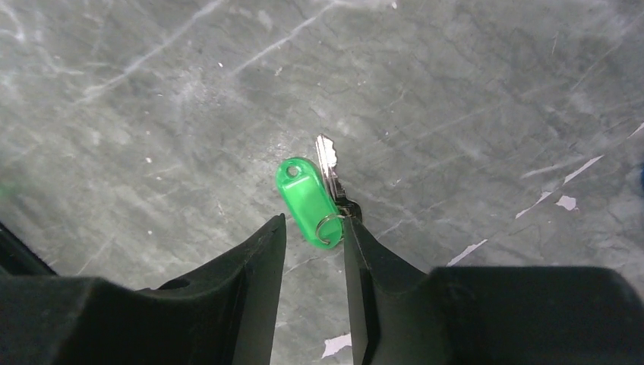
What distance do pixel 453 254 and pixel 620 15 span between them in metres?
0.116

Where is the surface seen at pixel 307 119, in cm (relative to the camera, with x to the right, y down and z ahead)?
(-1.0, -2.9, 15.7)

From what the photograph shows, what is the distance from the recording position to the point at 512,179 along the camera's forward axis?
0.480 feet

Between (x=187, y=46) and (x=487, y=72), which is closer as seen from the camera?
(x=487, y=72)

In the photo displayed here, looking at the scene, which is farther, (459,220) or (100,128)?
(100,128)

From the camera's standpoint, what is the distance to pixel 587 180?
0.461ft

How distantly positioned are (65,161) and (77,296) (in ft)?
0.682

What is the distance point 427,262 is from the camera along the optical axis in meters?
0.165

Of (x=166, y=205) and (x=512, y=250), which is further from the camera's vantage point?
(x=166, y=205)

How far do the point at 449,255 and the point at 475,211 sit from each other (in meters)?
0.026

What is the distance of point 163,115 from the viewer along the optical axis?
6.76 inches

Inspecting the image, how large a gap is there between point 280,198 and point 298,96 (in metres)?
0.053

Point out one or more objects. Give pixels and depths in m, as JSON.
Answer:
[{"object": "green tag", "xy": [307, 199], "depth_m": 0.163}, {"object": "key", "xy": [326, 160], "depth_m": 0.160}]

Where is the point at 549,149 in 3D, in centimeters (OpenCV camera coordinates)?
(9.5, -1.4, 14.0)

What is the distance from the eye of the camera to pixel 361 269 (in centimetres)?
8.3

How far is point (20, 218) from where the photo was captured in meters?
0.212

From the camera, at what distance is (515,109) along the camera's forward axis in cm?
13.8

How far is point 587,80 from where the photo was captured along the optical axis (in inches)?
5.14
